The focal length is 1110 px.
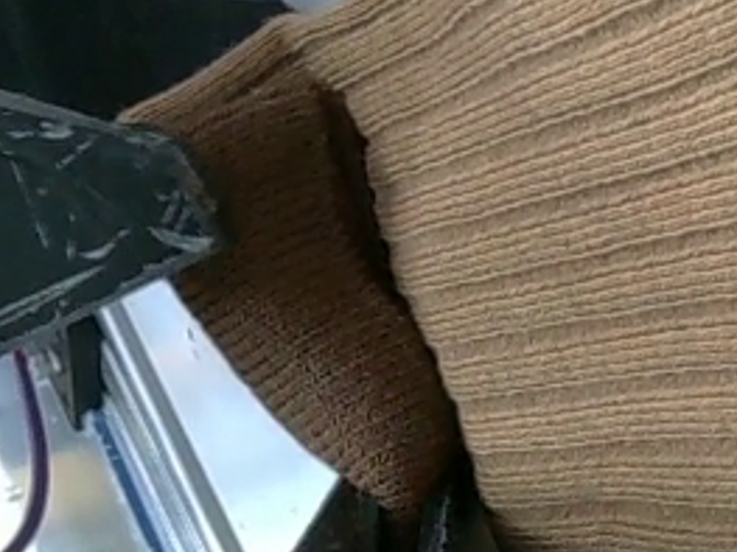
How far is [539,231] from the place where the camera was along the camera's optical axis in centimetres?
11.5

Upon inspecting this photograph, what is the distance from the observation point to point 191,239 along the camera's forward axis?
0.392 feet

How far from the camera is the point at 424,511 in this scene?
12.5cm

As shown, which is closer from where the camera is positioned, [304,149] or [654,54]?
[654,54]

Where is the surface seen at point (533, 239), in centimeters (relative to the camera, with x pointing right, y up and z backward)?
(1.8, 0.4, -11.7)

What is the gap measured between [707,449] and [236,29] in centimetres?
8.8

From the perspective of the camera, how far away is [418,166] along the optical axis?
0.129 meters

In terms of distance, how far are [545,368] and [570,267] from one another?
0.043 ft

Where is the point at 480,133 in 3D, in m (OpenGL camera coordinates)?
(0.012, 0.015, -0.118)

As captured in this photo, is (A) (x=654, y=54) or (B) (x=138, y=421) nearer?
(A) (x=654, y=54)

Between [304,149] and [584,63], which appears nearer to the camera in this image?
[584,63]

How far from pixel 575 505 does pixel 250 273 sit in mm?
50

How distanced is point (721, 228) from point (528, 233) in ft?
0.088

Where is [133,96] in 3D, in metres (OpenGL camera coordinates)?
(-0.033, 0.025, -0.163)

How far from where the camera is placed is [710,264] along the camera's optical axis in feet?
0.316

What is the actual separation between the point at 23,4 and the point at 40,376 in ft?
1.054

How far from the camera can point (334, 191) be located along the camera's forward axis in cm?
13.9

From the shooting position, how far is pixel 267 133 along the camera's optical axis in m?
0.139

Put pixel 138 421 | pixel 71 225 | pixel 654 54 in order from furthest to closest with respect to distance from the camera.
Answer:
1. pixel 138 421
2. pixel 71 225
3. pixel 654 54

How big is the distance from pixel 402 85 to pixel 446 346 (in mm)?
31

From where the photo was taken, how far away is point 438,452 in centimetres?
13.7

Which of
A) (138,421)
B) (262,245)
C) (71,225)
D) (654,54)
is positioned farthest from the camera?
(138,421)

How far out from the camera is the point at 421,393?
0.449ft
